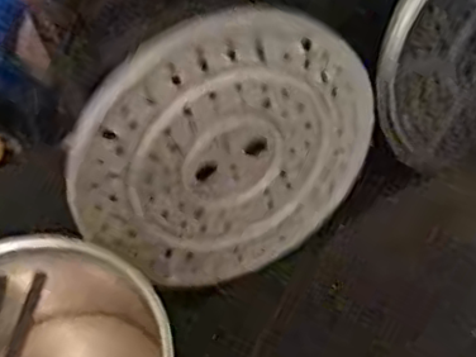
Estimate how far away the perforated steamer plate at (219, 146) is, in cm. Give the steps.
Opposite edges: (67, 146), (370, 146)
True size ≈ 21.5 cm
Size in pixels = 370 - 67 = 303 px
Focal length ≈ 790 px
Depth = focal length × true size / size in pixels = 790 × 21.5 / 303 = 56.1 cm
